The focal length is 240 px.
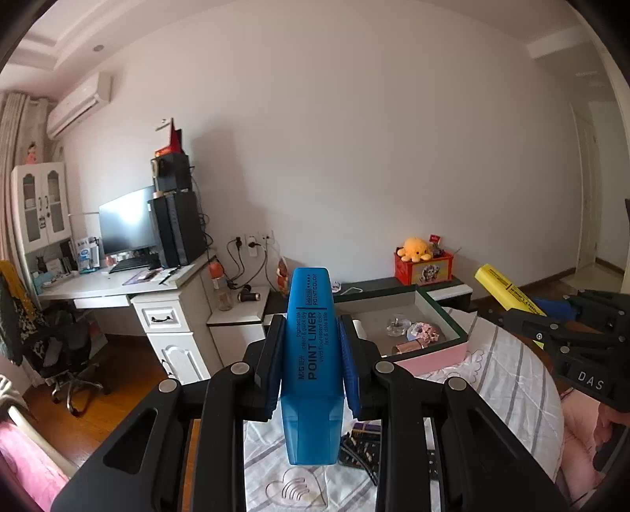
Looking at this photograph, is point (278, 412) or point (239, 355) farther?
point (239, 355)

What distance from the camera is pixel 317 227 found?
4.552ft

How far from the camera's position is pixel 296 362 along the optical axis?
0.09 meters

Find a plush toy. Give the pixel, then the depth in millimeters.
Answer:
(415, 249), 1253 millimeters

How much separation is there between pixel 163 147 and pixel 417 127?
1463mm

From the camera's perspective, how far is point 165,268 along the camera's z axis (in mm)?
1070

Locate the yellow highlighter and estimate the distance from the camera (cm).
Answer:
(508, 292), 13.6 cm

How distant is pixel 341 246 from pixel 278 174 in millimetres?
552

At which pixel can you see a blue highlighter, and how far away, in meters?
(311,355), 0.093 meters

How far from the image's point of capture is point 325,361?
91 millimetres

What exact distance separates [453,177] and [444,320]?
1315 millimetres

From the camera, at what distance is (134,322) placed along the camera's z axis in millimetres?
1565

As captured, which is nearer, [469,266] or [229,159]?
[229,159]

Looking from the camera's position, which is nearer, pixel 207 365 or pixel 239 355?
pixel 207 365

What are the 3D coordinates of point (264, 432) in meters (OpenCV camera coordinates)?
(-0.062, 0.239, 0.269)

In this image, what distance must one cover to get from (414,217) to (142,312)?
5.192ft

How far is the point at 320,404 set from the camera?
7.7 cm

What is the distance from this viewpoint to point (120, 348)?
1502 mm

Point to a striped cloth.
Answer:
(512,378)

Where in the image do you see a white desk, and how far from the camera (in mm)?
(118, 284), 958 mm

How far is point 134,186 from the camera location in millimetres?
1268

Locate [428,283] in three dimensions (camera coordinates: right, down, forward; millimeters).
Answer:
(700, 144, 1291)

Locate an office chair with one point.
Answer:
[67,355]
